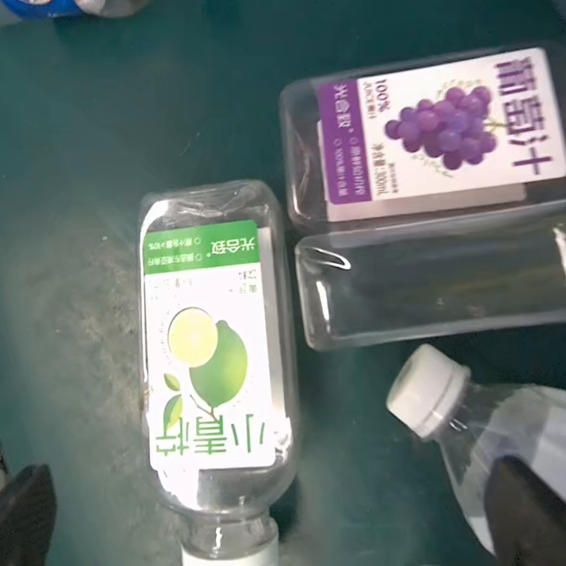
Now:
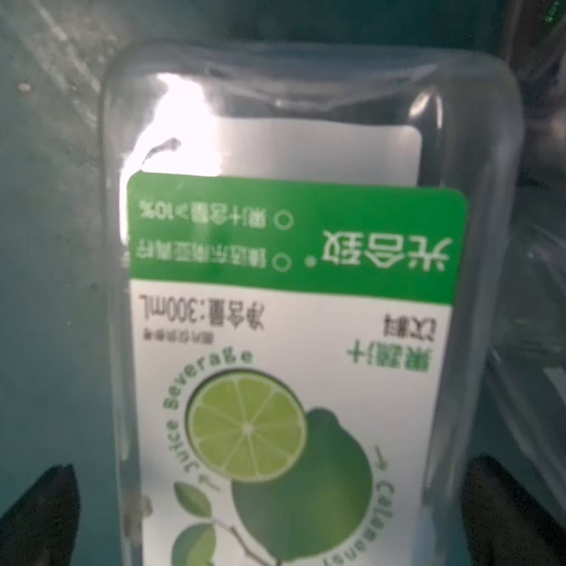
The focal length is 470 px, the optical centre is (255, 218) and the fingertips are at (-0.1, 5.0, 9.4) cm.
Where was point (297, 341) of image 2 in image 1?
[208, 289]
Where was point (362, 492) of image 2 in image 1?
[244, 361]
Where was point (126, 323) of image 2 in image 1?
[143, 295]
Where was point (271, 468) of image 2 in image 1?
[204, 357]
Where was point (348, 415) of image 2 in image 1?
[232, 322]
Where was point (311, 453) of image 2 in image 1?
[220, 344]
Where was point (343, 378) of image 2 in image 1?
[228, 302]
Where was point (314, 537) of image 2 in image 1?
[227, 390]
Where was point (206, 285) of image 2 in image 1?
[172, 272]
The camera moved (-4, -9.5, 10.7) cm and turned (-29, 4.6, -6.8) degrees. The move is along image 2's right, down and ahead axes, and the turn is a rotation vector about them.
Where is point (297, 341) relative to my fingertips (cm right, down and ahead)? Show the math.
Same point in image 1: (208, 289)
Lens distortion: small
Without the rotation = (208, 289) rotated by (29, -4.6, 6.8) degrees = (171, 34)
Shift in y = 34 - 341 = -307 px
Pixels from centre = 34 - 218 = -184 px
Depth = (focal length * move down - pixels from centre * move ahead) / shift = (470 * (-9.5) - (-184) * 10.7) / (-307) = (-4465 - (-1968.8)) / (-307) = -2496.2 / (-307) = 8.1 cm
Right of the camera = (x - centre x) * depth / focal length = (297 - 255) * 8.1 / 470 = 0.7 cm
Down from the camera = (y - centre y) * depth / focal length = (341 - 218) * 8.1 / 470 = 2.1 cm
From the fingertips = (right, down, depth) - fingertips = (0.7, 2.1, 8.1) - (-0.1, 5.0, 9.4) = (0.8, -2.9, -1.3) cm
Between the fingers? no
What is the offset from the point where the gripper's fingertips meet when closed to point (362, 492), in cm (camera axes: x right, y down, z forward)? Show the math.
Same point in image 1: (244, 361)
Lens distortion: small
Without the rotation = (244, 361) rotated by (29, -4.6, 6.8) degrees = (204, 113)
Shift in y = 113 - 492 = -379 px
Pixels from centre = 113 - 218 = -105 px
Depth = (focal length * move down - pixels from centre * move ahead) / shift = (470 * (-9.5) - (-105) * 10.7) / (-379) = (-4465 - (-1123.5)) / (-379) = -3341.5 / (-379) = 8.8 cm
Right of the camera: about 2.0 cm
Down from the camera: about 4.8 cm
From the fingertips = (right, down, depth) - fingertips = (2.0, 4.8, 8.8) - (-0.1, 5.0, 9.4) = (2.1, -0.2, -0.6) cm
Between the fingers? maybe
